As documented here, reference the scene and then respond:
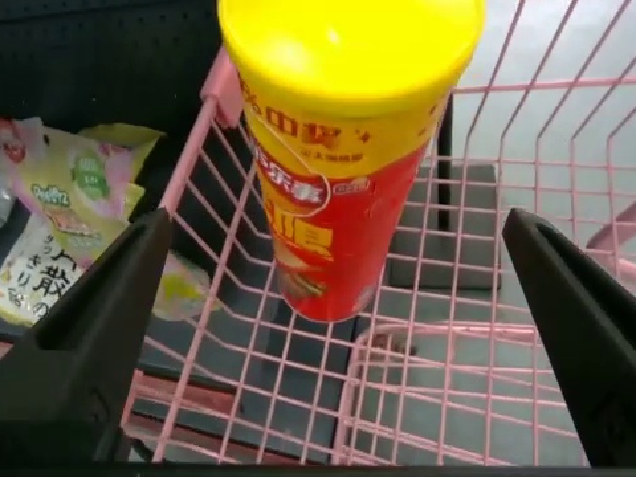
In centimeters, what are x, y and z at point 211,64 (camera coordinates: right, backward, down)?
(-10.4, -42.1, -16.9)

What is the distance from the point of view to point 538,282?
0.111 meters

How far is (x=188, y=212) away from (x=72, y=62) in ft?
0.691

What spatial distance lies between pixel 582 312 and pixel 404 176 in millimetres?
72

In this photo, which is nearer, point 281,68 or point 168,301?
point 281,68

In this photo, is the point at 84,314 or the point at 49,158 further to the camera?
the point at 49,158

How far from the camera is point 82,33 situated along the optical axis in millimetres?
430

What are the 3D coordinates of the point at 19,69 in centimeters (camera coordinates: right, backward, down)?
(-35.2, -50.2, -19.9)

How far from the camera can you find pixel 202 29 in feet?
1.277

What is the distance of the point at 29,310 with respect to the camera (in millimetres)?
441

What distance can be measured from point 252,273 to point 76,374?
0.349 meters

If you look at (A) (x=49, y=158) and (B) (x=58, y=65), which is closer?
(A) (x=49, y=158)

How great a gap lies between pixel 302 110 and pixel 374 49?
2.2 cm

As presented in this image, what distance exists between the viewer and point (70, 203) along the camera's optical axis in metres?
0.301

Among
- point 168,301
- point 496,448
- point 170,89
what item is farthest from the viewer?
point 496,448

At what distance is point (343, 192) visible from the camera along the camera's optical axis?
14.1 centimetres

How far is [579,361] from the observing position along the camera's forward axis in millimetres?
94

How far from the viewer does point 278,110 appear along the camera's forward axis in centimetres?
11.3

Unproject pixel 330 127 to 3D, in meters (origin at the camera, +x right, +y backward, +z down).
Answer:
(0.003, -0.112, -0.028)

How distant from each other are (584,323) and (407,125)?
6.2 cm

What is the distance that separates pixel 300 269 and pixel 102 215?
15.6 centimetres

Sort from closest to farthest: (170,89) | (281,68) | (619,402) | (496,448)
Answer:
(619,402), (281,68), (170,89), (496,448)

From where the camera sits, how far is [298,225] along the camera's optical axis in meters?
0.168
